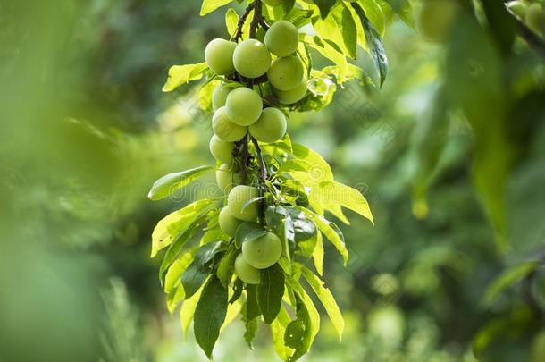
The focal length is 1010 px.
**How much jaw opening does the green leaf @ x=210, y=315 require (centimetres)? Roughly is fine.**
2 centimetres.

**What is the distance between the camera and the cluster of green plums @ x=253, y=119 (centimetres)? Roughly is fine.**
75 centimetres.

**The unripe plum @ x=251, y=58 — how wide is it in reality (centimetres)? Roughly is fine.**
3 centimetres.

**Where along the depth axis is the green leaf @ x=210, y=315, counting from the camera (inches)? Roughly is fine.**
30 inches.

